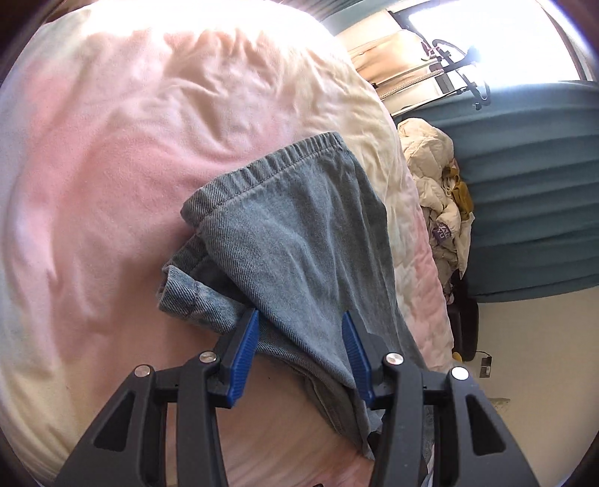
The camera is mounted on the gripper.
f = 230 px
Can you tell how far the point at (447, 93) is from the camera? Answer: ~68.0 cm.
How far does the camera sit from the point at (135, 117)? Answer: ~10.1 cm.
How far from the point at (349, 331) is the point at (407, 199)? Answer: ~40.0 cm.
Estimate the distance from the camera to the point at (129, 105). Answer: ~9.6 cm.
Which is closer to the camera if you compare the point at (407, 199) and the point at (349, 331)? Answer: The point at (349, 331).
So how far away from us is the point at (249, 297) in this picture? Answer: ~12.6 cm.
